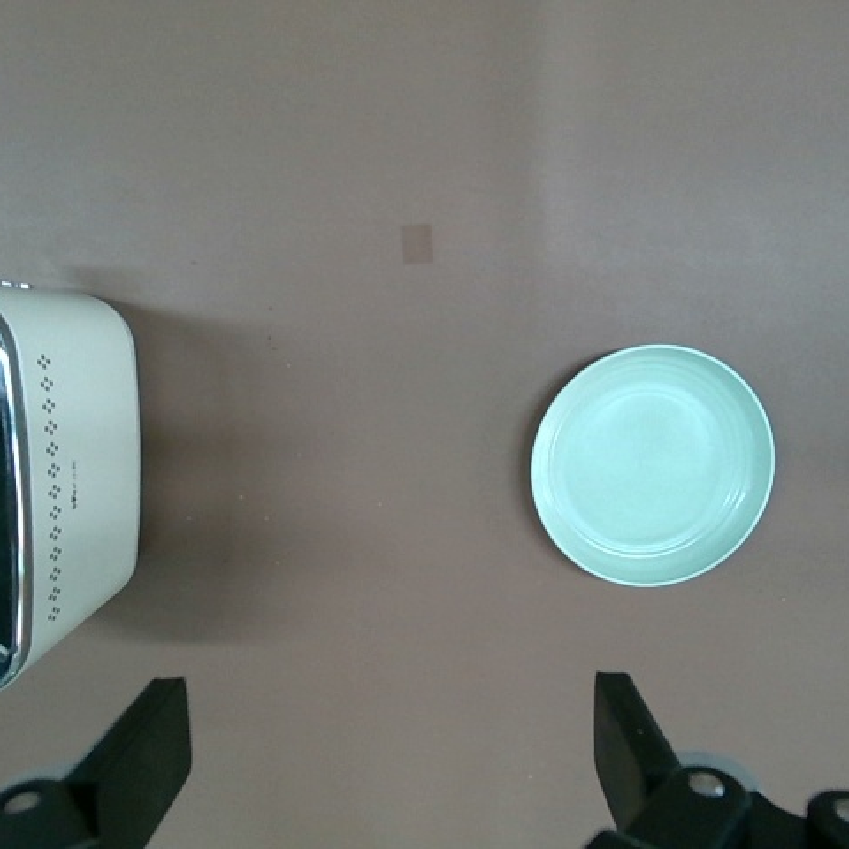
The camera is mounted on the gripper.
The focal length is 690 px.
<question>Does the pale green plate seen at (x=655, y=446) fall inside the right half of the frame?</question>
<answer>yes</answer>
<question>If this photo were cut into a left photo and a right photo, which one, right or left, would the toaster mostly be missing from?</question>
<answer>right</answer>
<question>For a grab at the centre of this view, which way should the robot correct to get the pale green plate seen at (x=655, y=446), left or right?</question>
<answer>right</answer>
